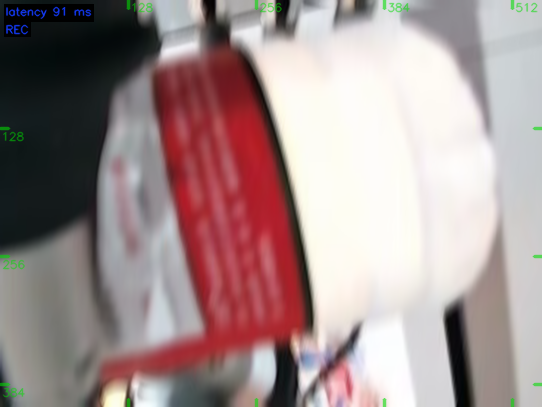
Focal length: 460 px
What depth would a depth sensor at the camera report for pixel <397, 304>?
Somewhere near 0.098 meters.
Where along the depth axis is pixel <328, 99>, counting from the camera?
Roughly 0.086 meters.
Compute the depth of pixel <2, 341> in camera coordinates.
Its depth is about 0.075 meters.
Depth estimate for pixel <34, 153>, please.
0.058 meters.
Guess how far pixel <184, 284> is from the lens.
About 0.086 meters.
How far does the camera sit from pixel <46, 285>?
I'd estimate 0.073 meters.
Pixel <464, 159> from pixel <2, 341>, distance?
0.088 meters or so.
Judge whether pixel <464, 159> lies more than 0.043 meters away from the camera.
yes
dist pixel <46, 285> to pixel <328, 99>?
The distance is about 0.059 meters.
